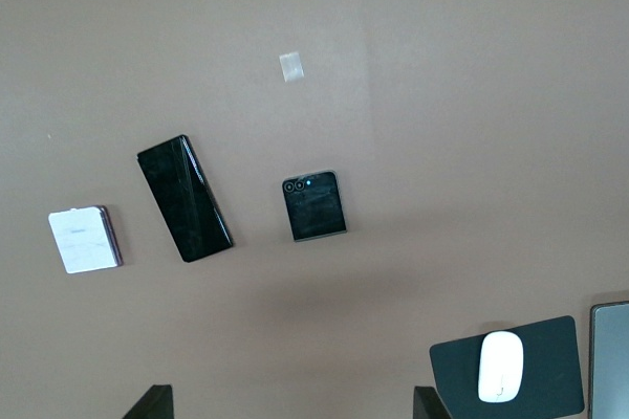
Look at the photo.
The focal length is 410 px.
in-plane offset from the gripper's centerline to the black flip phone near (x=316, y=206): Right: 0.5 cm / up: 7.6 cm
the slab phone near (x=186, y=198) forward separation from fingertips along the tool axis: 38.0 cm
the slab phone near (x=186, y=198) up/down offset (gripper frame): Up: 8.7 cm
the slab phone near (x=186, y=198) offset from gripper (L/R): Left: 16.7 cm
